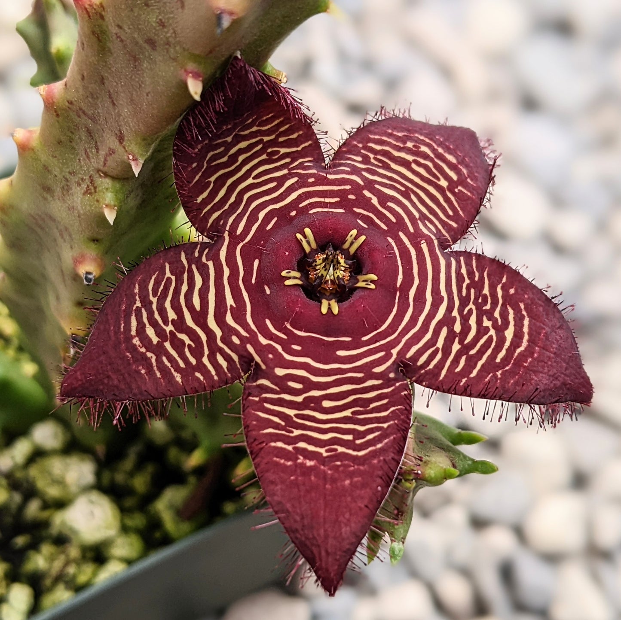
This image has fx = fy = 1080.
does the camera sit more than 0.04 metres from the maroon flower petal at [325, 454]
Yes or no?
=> yes
